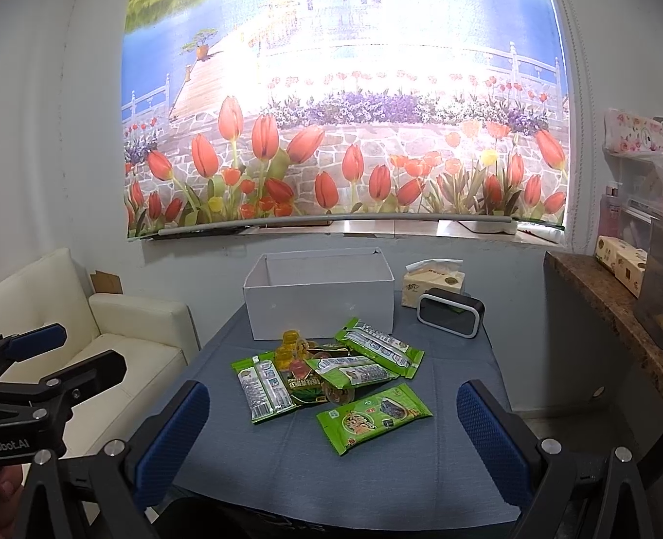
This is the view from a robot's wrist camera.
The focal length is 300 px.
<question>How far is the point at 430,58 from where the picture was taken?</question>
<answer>Close to 23.5 in.</answer>
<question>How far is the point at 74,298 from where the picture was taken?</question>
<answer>Close to 37.9 in.</answer>
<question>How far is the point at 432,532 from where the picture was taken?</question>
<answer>Close to 8.5 in.</answer>
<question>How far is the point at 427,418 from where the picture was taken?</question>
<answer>Close to 14.7 in.</answer>
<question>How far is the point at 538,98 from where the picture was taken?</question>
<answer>Close to 23.0 in.</answer>
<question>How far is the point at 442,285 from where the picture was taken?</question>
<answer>Close to 24.1 in.</answer>
